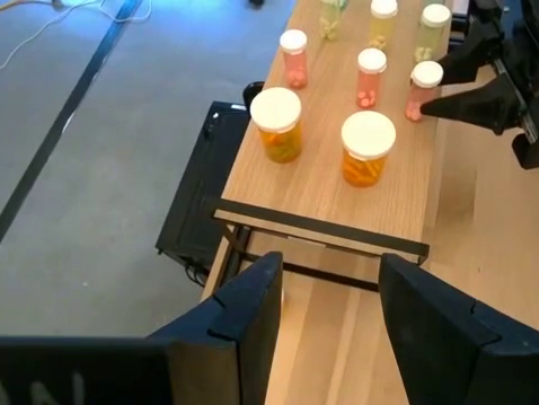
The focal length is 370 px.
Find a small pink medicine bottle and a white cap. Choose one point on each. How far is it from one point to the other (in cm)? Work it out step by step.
Small pink medicine bottle: at (427, 72), depth: about 35.0 cm
White cap: at (368, 128), depth: about 32.4 cm
Difference across the image: about 8.6 cm
Depth difference = 35.0 - 32.4 = 2.6 cm
Total distance = sqrt(difference across the image^2 + depth difference^2) = sqrt(8.6^2 + 2.6^2) = 9.0 cm
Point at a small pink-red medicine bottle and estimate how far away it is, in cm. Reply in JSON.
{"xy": [372, 58], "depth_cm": 36.3}
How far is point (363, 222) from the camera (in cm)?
35.0
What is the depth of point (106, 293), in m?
1.284
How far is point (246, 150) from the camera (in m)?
0.392
